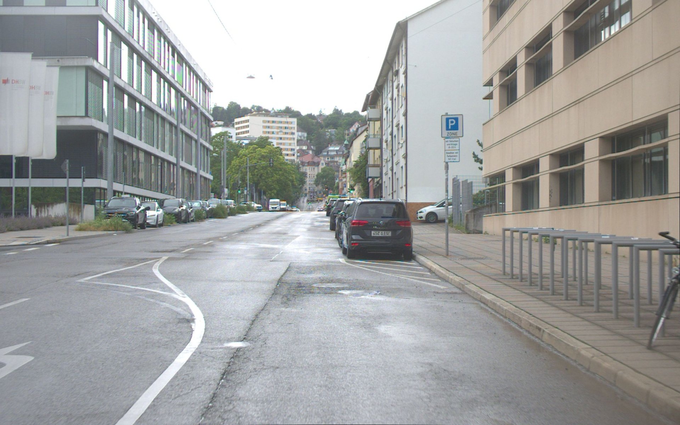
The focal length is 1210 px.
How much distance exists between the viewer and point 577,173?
39.4 meters

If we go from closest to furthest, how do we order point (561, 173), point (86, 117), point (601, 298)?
point (601, 298) < point (561, 173) < point (86, 117)

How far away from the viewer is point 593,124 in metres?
34.4

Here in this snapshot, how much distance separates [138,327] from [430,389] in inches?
212

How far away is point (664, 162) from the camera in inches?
1149

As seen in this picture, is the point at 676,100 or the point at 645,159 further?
the point at 645,159

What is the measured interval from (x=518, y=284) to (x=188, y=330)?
8.03 m

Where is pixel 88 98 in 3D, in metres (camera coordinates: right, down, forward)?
(-15.20, -6.67, 74.08)

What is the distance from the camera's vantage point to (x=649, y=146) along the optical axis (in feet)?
92.2

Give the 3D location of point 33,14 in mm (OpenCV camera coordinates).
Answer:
(-19291, -12180, 76925)

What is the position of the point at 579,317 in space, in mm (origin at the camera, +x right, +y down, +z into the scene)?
(2942, 1329, 14784)

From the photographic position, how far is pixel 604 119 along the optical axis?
3294 cm

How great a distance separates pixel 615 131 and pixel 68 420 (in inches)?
992

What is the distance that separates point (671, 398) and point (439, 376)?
7.94ft

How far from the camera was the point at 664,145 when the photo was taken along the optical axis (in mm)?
26837

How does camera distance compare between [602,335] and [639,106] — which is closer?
[602,335]

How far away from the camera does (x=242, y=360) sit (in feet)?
37.9

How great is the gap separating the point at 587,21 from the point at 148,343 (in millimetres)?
25254

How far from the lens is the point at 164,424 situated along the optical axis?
842cm

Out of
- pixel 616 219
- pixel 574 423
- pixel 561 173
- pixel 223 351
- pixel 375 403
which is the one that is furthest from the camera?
pixel 561 173

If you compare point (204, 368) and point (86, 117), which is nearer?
point (204, 368)

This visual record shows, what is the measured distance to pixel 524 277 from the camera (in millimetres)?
22324

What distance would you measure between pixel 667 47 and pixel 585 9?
10.5 m
